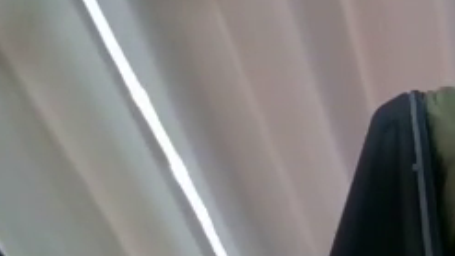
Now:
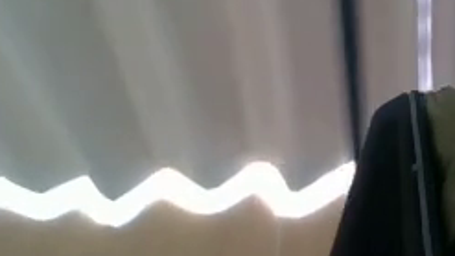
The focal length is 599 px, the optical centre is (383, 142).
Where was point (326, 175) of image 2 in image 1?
out of view
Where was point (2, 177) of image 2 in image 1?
out of view
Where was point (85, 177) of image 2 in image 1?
out of view
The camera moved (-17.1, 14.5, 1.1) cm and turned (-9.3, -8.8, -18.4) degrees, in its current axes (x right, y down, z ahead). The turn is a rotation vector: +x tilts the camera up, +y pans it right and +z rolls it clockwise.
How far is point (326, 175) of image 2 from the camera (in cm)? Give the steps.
In image 1: out of view, so can't triangulate
Depth by eye ≈ 102.1 cm
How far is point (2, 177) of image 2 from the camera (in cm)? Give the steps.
In image 1: out of view, so can't triangulate
Depth by eye ≈ 102.2 cm
